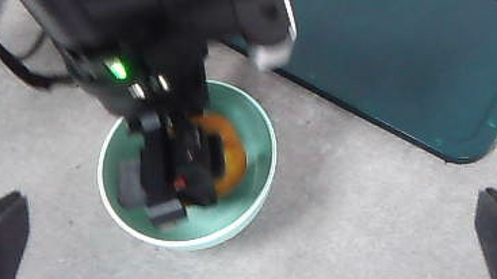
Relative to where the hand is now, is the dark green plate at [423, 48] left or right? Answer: right
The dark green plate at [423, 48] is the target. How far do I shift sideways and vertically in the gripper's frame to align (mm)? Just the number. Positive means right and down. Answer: 137, 93
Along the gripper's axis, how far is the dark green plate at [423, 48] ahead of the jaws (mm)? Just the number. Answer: 354
